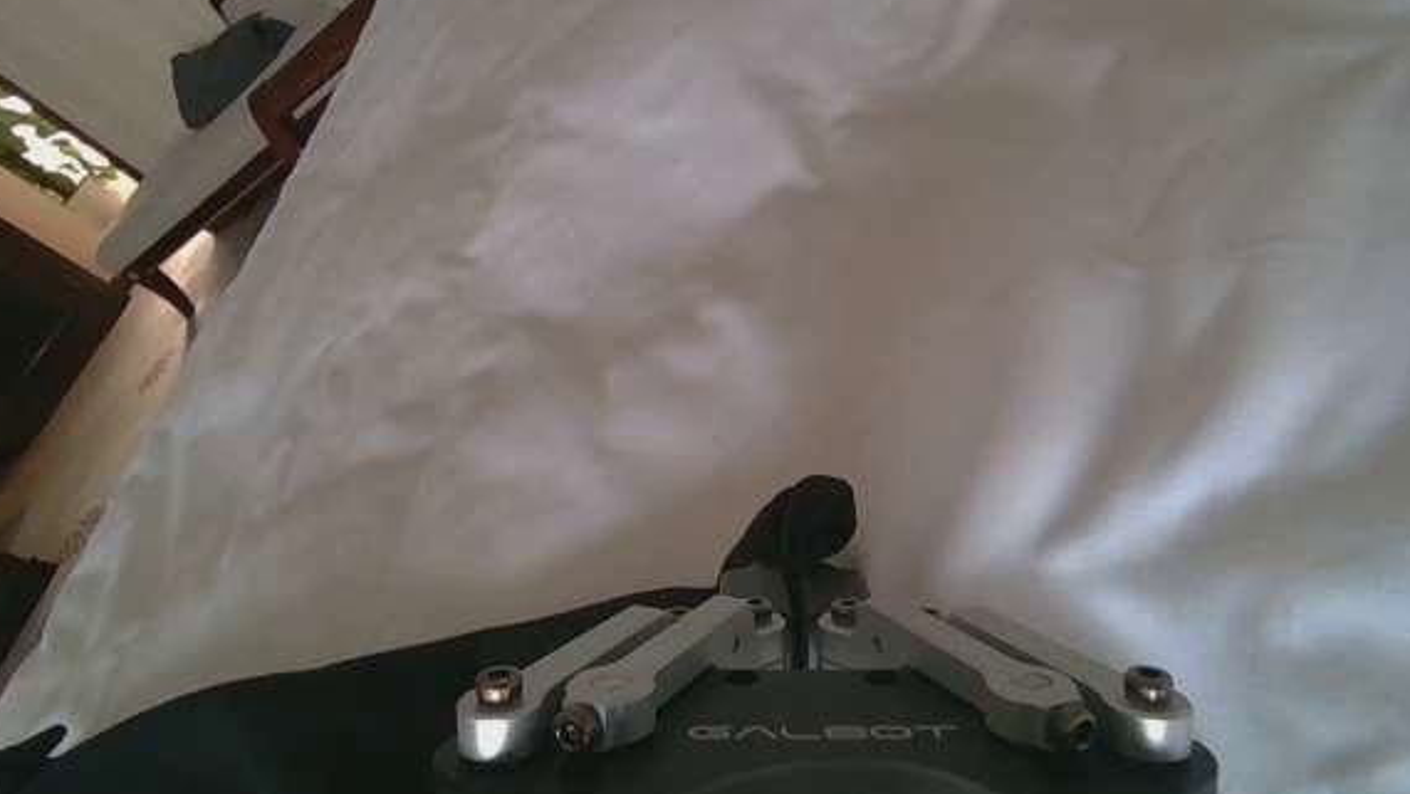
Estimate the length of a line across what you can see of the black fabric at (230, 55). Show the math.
Real span ≈ 44.0 cm
Edge pixels: (178, 100), (273, 20)
Span in the image = √((273 - 178)² + (100 - 20)²) = 124 px
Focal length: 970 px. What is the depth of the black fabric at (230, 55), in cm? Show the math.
Distance from the camera = focal length · real span / span in the image = 970 · 44.0 / 124 = 344.2 cm
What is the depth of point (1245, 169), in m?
0.232
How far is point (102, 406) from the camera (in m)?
3.621
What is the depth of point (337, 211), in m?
0.701
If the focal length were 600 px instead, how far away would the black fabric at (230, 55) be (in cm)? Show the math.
Distance from the camera = focal length · real span / span in the image = 600 · 44.0 / 124 = 212.9 cm
